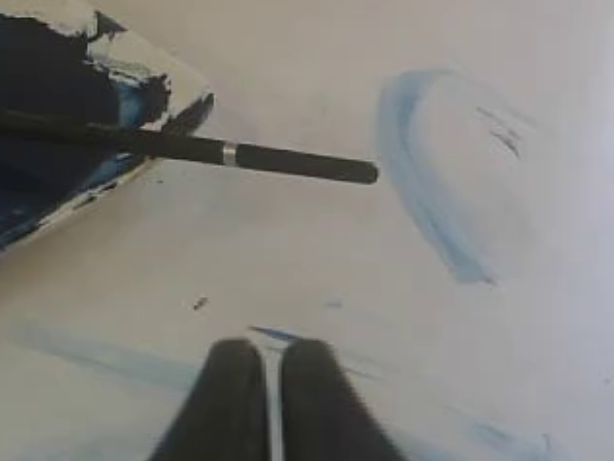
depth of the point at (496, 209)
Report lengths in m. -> Looks like 0.400 metres.
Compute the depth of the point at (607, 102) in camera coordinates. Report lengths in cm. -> About 46.3 centimetres from the camera.
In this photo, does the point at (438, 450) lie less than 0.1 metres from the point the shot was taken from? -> no
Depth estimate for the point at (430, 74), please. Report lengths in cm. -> Estimated at 48.0 centimetres.
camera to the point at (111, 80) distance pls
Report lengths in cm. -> About 45.8 centimetres.
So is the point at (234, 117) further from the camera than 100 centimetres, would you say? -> no
